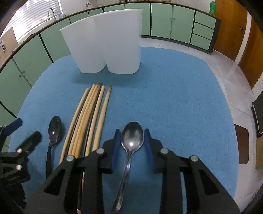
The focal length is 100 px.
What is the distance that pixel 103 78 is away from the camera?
199 mm

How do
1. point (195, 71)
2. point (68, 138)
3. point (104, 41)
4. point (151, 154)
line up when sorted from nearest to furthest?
point (151, 154) → point (68, 138) → point (104, 41) → point (195, 71)

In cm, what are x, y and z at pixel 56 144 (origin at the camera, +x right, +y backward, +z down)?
(-12.9, -12.7, 6.2)

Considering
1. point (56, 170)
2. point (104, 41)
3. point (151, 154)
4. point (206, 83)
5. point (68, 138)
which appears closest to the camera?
point (56, 170)

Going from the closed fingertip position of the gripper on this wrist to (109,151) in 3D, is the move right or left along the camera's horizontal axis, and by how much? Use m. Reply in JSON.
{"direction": "left", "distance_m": 0.021}

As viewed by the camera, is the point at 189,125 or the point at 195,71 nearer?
the point at 189,125

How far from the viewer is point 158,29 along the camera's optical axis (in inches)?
54.46

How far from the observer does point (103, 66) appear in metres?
0.21

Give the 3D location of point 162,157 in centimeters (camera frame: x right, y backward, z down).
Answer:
(2.5, -7.5, 4.2)

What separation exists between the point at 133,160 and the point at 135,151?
0.01 m

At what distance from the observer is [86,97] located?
17.1cm

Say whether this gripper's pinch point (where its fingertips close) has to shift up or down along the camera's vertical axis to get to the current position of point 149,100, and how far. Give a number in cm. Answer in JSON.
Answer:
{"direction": "up", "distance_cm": 4.7}

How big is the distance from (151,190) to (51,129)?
172 millimetres

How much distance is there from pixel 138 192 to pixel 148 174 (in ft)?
0.09

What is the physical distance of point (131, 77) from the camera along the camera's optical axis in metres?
0.19

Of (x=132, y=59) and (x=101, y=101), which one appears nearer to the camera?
(x=101, y=101)

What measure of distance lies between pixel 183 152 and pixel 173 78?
0.464 feet

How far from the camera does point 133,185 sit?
9.6cm

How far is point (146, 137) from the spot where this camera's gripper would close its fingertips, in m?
0.02

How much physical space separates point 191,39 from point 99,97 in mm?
1977

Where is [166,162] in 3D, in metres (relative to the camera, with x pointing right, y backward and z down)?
(0.026, -0.067, 0.042)

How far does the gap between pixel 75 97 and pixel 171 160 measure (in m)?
0.19

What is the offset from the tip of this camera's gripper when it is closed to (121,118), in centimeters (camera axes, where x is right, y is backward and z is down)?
(-1.7, -1.8, -2.1)

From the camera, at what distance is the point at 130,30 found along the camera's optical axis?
0.13 metres

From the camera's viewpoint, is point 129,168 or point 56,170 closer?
point 56,170

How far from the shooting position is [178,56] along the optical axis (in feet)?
0.77

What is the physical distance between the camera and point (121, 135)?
126 millimetres
